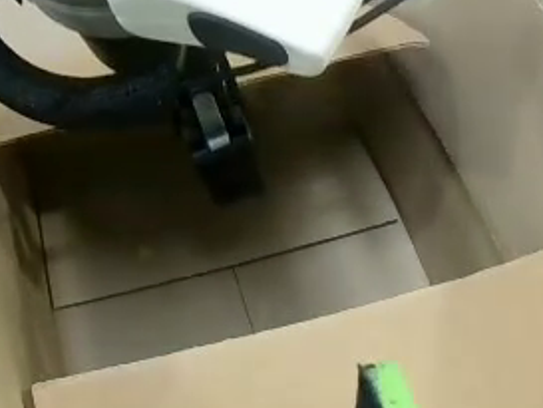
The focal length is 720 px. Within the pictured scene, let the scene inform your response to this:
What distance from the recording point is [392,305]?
295mm

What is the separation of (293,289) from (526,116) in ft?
0.658

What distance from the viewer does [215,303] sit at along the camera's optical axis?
18.10 inches

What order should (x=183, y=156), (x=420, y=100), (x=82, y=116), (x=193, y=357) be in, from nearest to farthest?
(x=82, y=116)
(x=193, y=357)
(x=420, y=100)
(x=183, y=156)

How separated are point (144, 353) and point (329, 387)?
18.5 cm

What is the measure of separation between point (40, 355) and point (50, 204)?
16.7 centimetres

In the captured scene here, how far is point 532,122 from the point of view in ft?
1.068

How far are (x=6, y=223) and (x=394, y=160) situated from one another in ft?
0.858

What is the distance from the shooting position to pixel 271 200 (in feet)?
1.656

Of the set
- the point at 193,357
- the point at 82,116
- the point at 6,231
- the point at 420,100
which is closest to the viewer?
the point at 82,116

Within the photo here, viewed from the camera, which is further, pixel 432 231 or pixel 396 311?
pixel 432 231

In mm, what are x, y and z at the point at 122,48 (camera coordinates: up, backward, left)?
(55, -246, 52)

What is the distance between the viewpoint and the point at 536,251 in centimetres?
31.1

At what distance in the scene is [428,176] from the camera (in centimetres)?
44.5

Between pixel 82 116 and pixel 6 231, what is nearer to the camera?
pixel 82 116

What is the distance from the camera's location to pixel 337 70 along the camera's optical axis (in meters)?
0.537

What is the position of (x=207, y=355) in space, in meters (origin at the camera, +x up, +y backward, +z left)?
(-0.060, -0.280, 0.024)

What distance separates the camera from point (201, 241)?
48.4cm

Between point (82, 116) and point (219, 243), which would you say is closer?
point (82, 116)

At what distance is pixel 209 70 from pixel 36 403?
150 mm

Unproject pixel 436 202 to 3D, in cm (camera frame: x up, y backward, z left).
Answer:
(0.1, -43.8, -10.3)

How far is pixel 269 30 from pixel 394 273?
0.307m

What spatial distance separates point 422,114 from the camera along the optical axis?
43.2 cm
